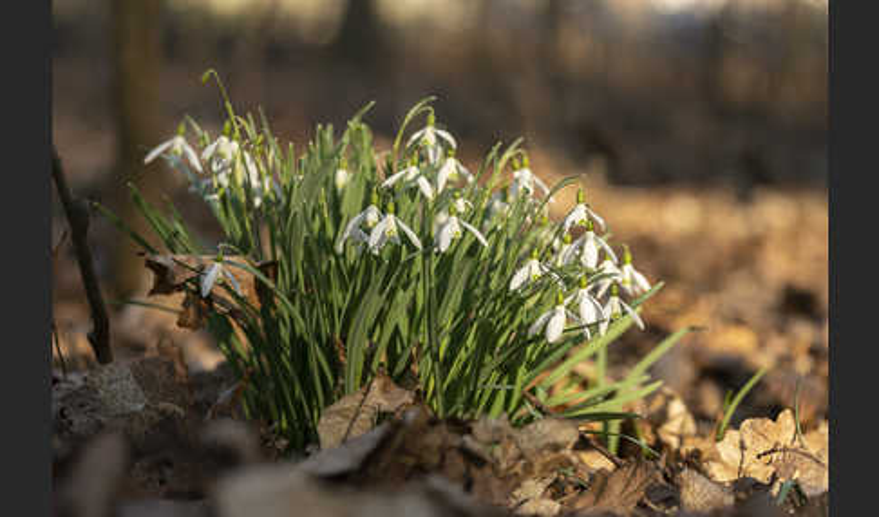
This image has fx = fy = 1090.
Operator: Need the clump of snowdrops at pixel (402,273)'s length.
Robot: Around 265 mm long.
Operator: The snowdrop flower at pixel (586,306) length?
Robot: Probably 26 mm.
Operator: Not the pixel distance, the real one: how far is the dried leaf at pixel (190,272) from the clump of snowdrops at pixel (402,273)?
Robot: It comes to 94 mm.
